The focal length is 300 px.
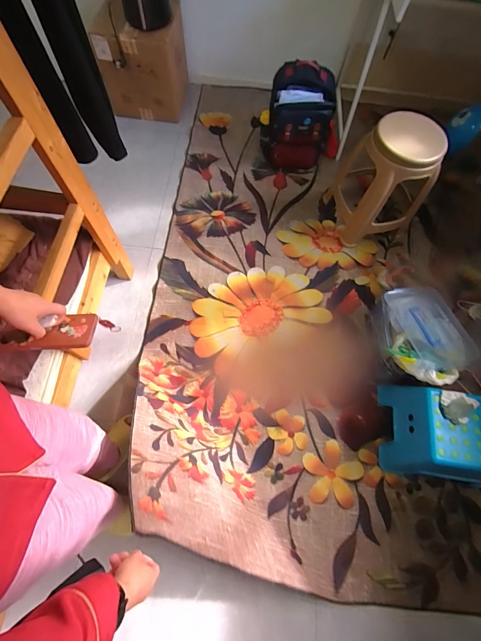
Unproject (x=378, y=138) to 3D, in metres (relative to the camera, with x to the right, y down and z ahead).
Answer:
(0.499, -0.657, 1.087)

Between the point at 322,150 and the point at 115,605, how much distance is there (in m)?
1.775

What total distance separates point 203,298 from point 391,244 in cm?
94.5

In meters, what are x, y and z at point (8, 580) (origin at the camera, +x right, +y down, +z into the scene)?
(-0.285, 0.320, 0.370)

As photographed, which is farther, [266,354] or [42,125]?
[266,354]

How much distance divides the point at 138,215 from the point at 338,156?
1099 millimetres

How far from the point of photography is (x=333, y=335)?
1.308m

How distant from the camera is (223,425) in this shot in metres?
1.149

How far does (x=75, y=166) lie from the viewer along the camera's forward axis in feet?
2.803

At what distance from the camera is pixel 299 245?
1.452 metres

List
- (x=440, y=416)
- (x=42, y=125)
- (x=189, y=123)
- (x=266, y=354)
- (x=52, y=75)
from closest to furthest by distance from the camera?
(x=42, y=125), (x=52, y=75), (x=440, y=416), (x=266, y=354), (x=189, y=123)

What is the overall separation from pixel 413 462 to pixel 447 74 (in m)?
1.795

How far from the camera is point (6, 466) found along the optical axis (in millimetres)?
374

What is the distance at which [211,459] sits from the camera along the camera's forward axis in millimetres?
1026

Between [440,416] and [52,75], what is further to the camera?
[440,416]

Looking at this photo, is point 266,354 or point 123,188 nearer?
point 266,354

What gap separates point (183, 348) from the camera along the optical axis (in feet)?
4.152

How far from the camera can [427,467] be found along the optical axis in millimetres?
1009

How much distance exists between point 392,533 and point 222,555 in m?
0.706

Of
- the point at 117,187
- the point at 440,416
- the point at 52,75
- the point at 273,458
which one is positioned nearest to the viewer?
the point at 52,75

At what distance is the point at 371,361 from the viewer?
4.037 ft

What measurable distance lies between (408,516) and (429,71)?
198.0cm

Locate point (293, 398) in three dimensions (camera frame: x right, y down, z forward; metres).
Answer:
(0.206, 0.305, 1.175)
